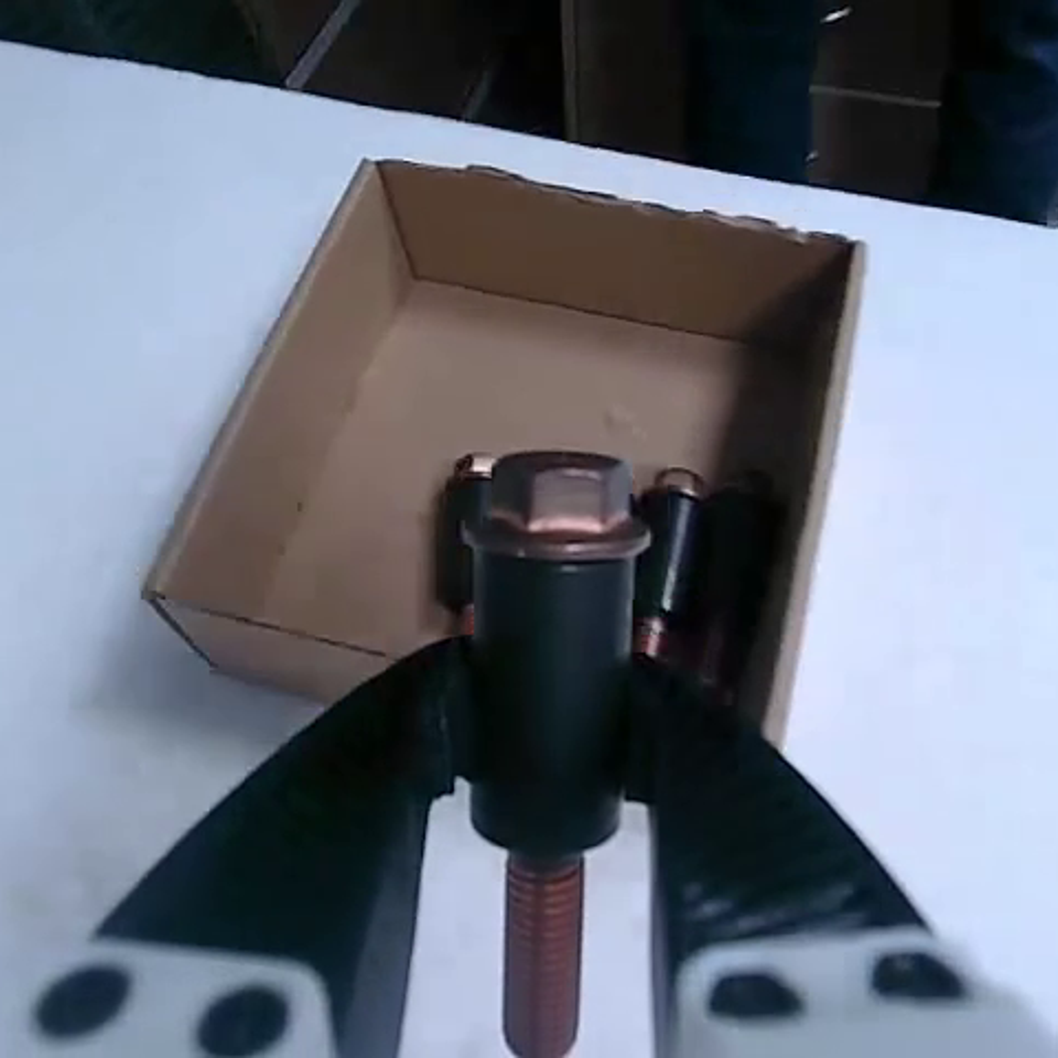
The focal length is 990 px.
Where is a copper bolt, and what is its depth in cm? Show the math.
Pixel: (545, 891)
Edges: (506, 956), (581, 958)
Size in the image = √((581 − 506)² + (958 − 956)²) = 75 px
True size ≈ 1.1 cm
Distance = focal length × true size / size in the image = 990 × 1.1 / 75 = 14.5 cm
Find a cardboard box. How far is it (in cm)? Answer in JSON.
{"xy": [477, 309], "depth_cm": 34.0}
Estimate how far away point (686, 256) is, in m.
0.30
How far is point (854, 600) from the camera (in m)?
0.28
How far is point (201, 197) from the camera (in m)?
0.38
